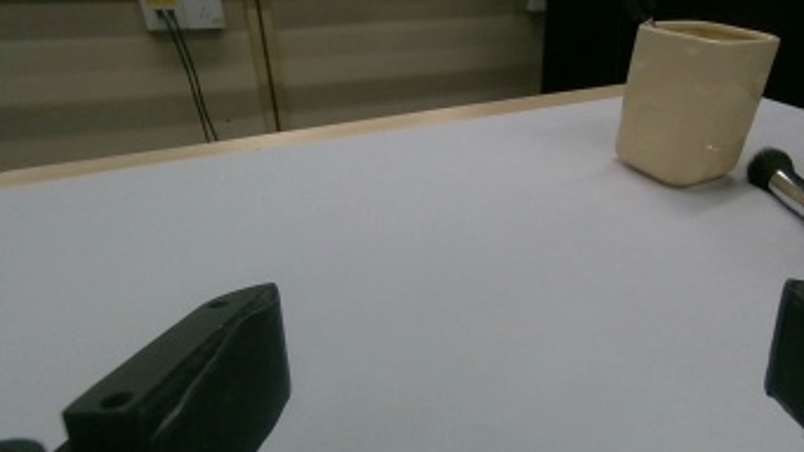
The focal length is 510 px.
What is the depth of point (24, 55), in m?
1.065
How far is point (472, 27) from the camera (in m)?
1.642
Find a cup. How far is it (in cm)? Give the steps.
Location: (699, 67)
Endpoints: (625, 88), (754, 116)
Apparent span = sqrt((754 - 625)**2 + (116 - 88)**2) = 132 px
Physical span ~ 9.8 cm
Depth = focal length * physical span / apparent span = 510 * 9.8 / 132 = 37.9 cm
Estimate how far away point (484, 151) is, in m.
0.440
